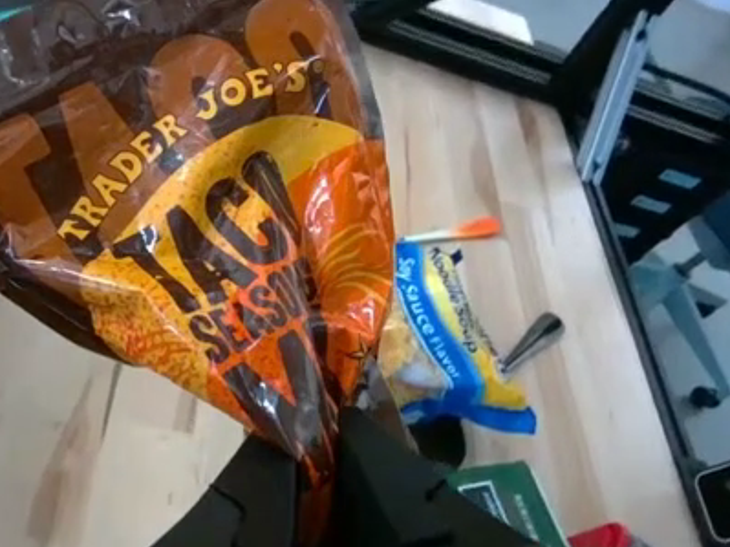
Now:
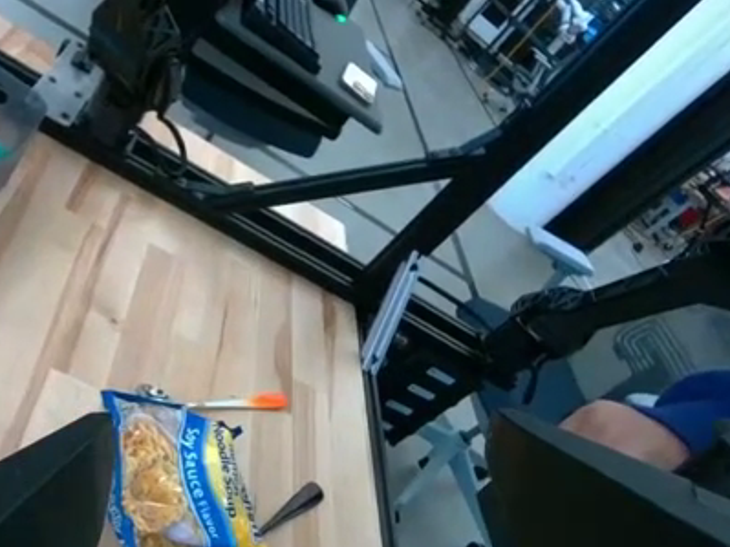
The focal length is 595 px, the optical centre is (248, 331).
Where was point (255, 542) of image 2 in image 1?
[504, 379]
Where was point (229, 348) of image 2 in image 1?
[419, 176]
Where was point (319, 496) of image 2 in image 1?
[557, 328]
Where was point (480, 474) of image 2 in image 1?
[704, 310]
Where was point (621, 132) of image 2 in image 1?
out of view
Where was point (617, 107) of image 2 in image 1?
out of view
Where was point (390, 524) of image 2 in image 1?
[650, 350]
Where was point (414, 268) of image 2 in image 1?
[641, 37]
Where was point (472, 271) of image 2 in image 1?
[675, 72]
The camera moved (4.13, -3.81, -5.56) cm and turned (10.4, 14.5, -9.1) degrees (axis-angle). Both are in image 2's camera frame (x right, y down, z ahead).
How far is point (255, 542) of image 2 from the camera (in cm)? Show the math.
In image 1: (504, 379)
Lens distortion: small
With the camera's turn undone = (504, 379) rotated by (-10.4, -14.5, 9.1) degrees = (327, 511)
Shift in x = 327 - 255 = 72 px
Pixels from centre = 327 - 248 = 79 px
Depth = (focal length · move right - pixels from centre · move ahead) / shift = (595 · 4.13 - 79 · (-5.56)) / 72 = (2457.35 - (-439.24)) / 72 = 2896.59 / 72 = 40.2 cm
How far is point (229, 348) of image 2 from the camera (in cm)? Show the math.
In image 1: (419, 176)
Lens distortion: small
With the camera's turn undone = (419, 176) rotated by (-10.4, -14.5, 9.1) degrees = (274, 307)
Shift in x = 274 - 229 = 45 px
Pixels from centre = 274 - 248 = 26 px
Depth = (focal length · move right - pixels from centre · move ahead) / shift = (595 · 4.13 - 26 · (-5.56)) / 45 = (2457.35 - (-144.56)) / 45 = 2601.91 / 45 = 57.8 cm
